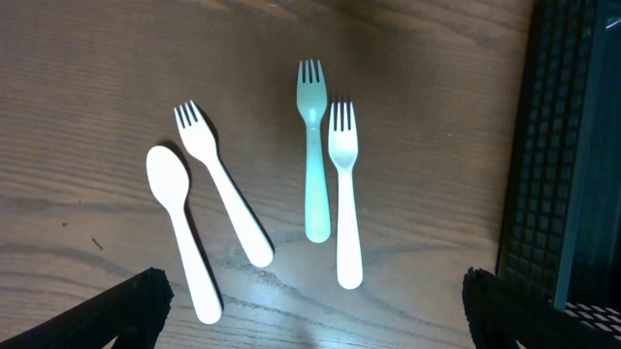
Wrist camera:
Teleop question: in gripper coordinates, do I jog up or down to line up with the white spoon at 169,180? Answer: Down
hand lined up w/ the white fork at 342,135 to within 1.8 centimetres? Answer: No
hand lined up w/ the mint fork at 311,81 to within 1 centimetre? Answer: No
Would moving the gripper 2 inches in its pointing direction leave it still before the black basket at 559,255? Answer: Yes
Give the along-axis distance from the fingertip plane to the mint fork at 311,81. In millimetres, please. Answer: 209 millimetres
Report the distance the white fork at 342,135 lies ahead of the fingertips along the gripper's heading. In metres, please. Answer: 0.192 metres
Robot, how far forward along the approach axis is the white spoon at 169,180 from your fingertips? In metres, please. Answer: 0.171 metres
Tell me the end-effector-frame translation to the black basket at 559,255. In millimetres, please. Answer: 163 millimetres right; 66 millimetres down; 92 millimetres forward
